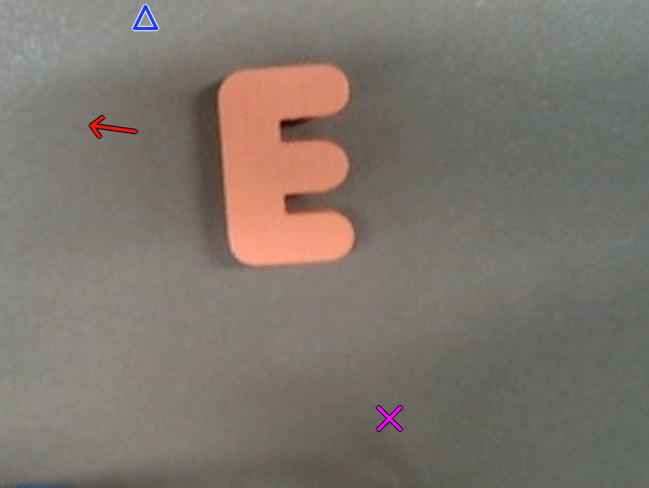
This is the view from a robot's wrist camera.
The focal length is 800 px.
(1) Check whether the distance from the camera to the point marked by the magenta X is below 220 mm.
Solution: yes
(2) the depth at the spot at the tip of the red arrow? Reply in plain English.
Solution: Depth: 130 mm.
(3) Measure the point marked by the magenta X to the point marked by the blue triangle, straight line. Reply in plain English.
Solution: 82 mm
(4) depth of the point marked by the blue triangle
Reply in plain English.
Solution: 128 mm.
